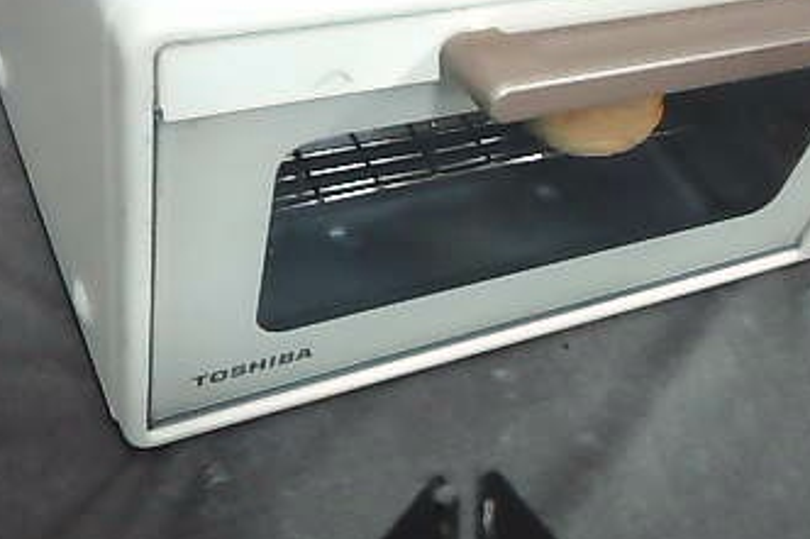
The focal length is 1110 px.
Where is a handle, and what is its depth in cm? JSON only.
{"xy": [567, 69], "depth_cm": 28.8}
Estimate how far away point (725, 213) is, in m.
0.46
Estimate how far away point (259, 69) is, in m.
0.27
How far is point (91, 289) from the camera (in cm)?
34.8
